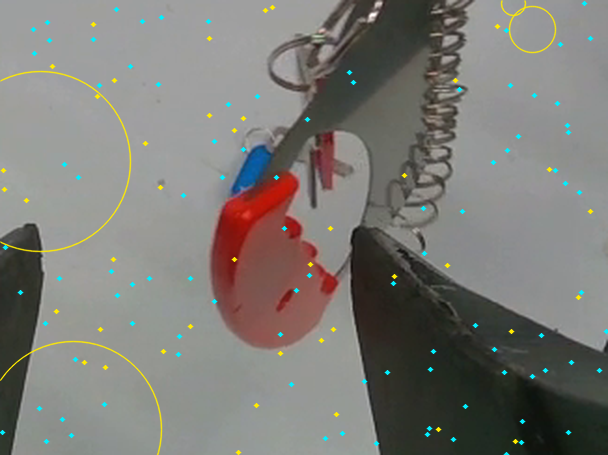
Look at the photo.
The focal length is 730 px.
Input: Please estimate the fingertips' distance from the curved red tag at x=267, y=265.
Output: 1.9 cm
